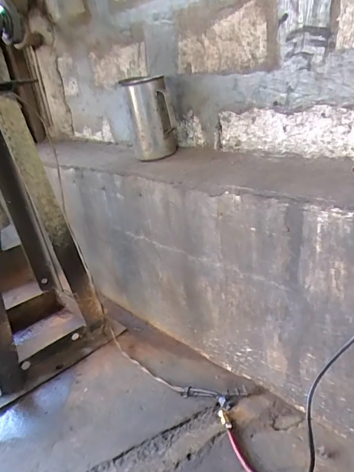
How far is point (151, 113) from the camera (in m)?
0.917
